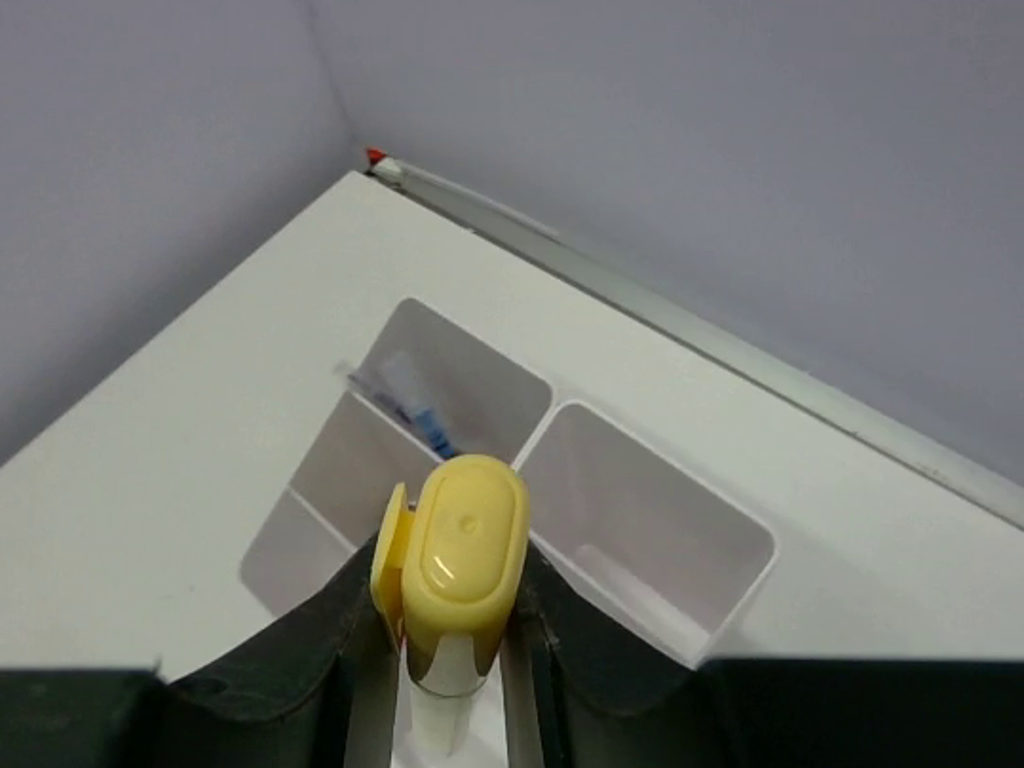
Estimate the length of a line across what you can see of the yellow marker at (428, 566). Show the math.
True size ≈ 2.2 cm
Endpoints: (374, 553), (518, 589)
Apparent size = sqrt((518 - 374)^2 + (589 - 553)^2) = 148 px
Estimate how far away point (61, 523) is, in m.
0.49
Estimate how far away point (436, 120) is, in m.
0.54
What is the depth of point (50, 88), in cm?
45.7
